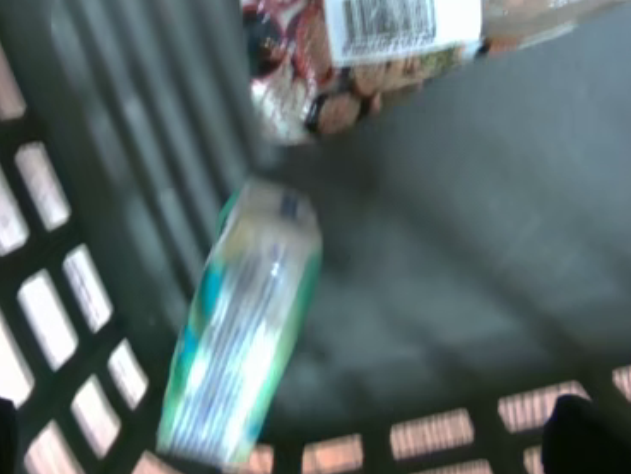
The point at (477, 343) is at a depth of 20.3cm.
Comparing how far the point at (207, 291) and the point at (546, 392) are from the camera, the nearer is the point at (207, 291).
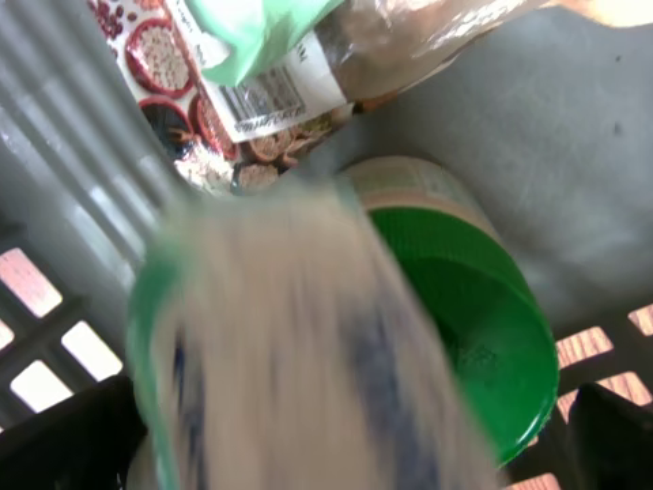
The point at (608, 219) is at a depth of 15.6cm.
Comparing how far the point at (434, 29) and the point at (495, 362) are from the camera, the nearer is the point at (495, 362).
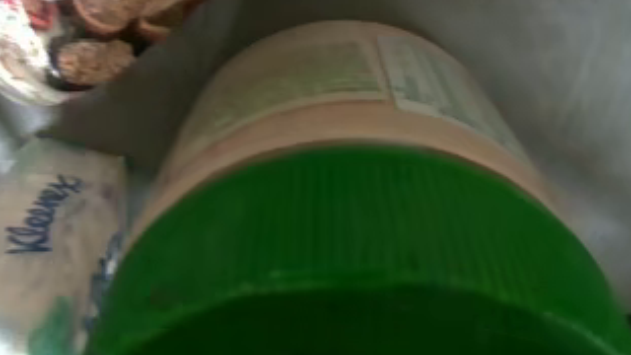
The point at (84, 189) is at a depth of 13.2cm.
Comparing how far the point at (425, 140) and the point at (100, 157) are from the camera, the nearer is the point at (425, 140).
